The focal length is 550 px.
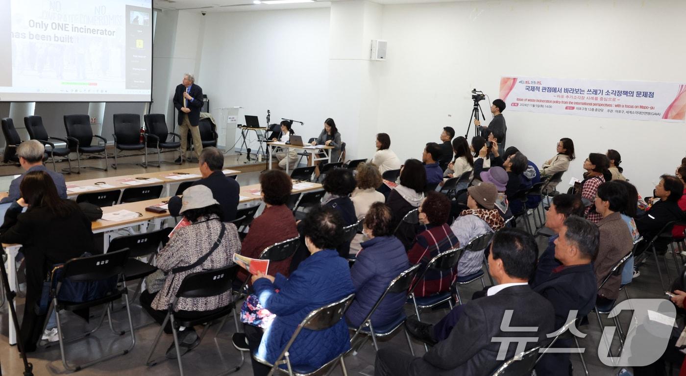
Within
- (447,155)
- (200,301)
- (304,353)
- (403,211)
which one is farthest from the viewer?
(447,155)

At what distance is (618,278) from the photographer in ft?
13.0

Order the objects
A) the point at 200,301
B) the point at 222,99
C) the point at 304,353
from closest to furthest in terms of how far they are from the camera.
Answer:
the point at 304,353 < the point at 200,301 < the point at 222,99

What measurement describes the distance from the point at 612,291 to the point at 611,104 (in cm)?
589

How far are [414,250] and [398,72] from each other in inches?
309

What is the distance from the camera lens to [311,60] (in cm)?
1196

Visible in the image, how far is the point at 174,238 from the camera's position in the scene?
326 centimetres

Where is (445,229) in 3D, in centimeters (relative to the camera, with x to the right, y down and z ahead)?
(72, 29, 389)

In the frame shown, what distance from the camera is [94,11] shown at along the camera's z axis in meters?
9.29

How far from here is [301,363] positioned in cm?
278

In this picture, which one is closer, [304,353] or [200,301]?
[304,353]

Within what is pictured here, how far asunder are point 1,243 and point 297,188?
331 centimetres

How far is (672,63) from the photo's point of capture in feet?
27.5

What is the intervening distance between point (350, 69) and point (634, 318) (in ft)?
25.0

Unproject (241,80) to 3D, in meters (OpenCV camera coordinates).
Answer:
(-2.41, -2.56, 13.07)

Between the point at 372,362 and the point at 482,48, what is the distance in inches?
304

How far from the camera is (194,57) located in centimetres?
1291

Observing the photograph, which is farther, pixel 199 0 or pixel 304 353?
pixel 199 0

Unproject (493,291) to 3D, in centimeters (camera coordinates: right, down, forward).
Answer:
(67, 46, 247)

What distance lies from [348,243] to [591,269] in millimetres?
1947

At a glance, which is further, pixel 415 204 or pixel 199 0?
pixel 199 0

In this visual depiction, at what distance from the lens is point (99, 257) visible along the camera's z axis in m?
3.23

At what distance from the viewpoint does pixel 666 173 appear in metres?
8.59
